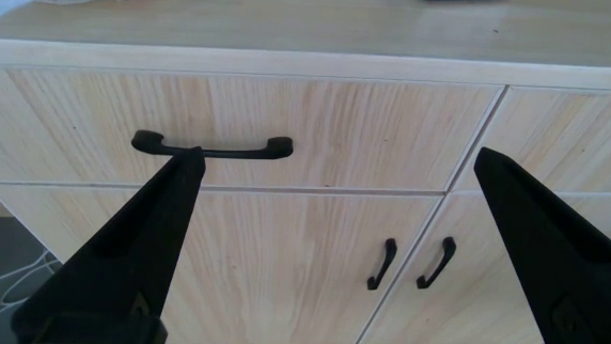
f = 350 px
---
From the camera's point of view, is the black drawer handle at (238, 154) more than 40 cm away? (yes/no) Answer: No
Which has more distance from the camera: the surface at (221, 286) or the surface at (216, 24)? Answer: My answer is the surface at (221, 286).
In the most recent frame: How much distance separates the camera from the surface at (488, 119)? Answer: Around 27.9 cm.
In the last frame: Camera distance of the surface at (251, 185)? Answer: Maybe 32.8 cm.
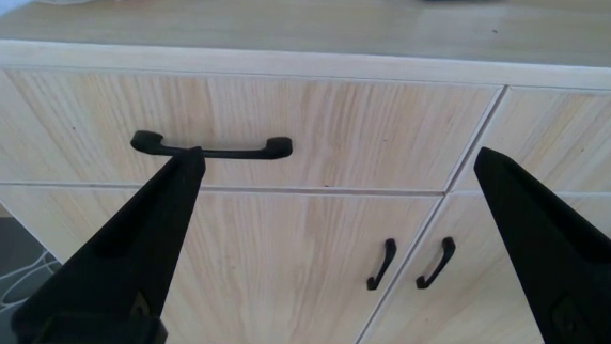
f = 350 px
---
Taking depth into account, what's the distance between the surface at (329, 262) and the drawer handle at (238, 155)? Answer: It comes to 22.1 cm.
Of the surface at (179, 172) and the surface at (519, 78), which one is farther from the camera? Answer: The surface at (519, 78).
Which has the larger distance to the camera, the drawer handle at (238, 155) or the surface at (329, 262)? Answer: The surface at (329, 262) is deeper.
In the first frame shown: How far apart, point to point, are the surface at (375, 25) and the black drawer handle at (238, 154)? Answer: They're about 14.6 cm apart.
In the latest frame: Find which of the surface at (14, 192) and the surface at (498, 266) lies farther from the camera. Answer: That's the surface at (498, 266).
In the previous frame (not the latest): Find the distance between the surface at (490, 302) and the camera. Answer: Close to 55.2 cm.
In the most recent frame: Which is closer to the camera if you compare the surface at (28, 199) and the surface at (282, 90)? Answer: Pretty sure it's the surface at (282, 90).
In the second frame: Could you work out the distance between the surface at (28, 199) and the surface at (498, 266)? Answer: About 55.6 cm apart.
